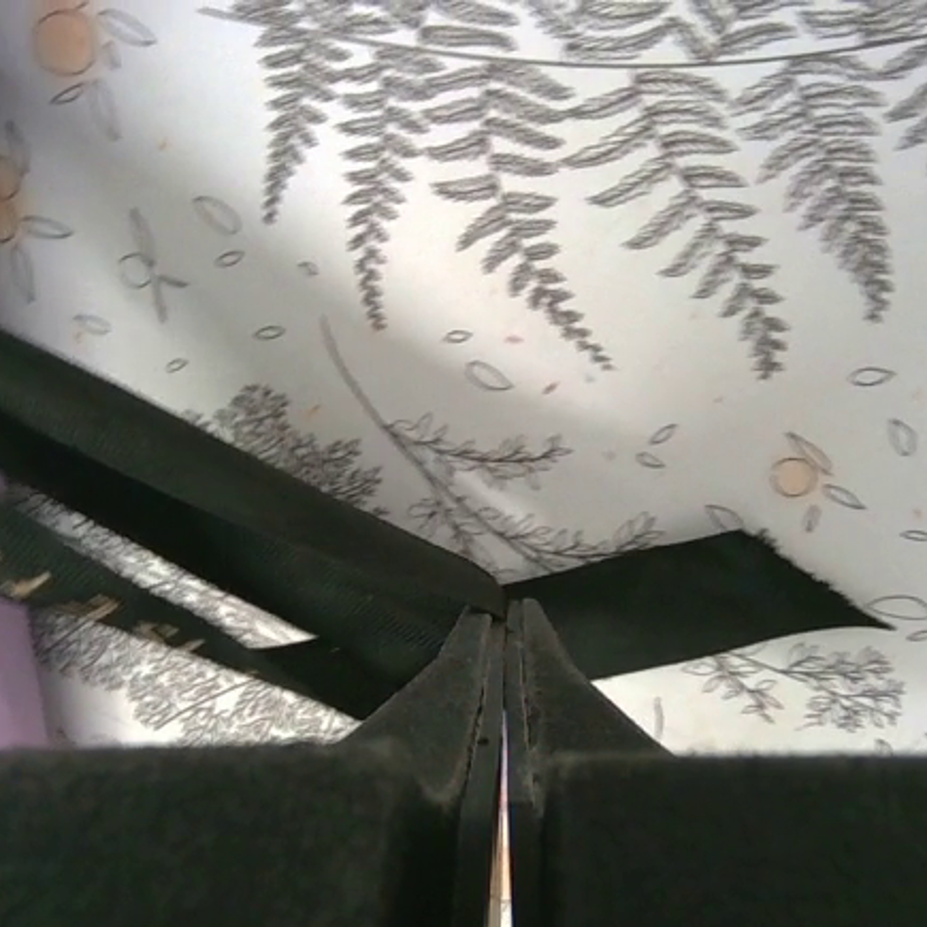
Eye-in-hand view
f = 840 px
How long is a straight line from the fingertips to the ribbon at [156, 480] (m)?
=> 0.064
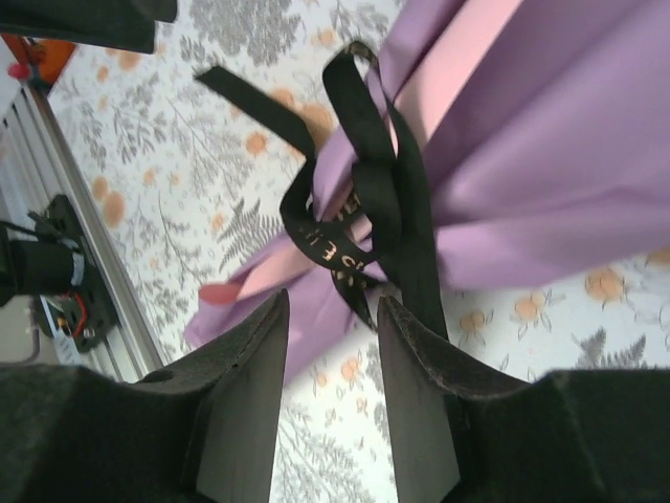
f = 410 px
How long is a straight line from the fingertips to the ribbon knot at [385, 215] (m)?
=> 0.093
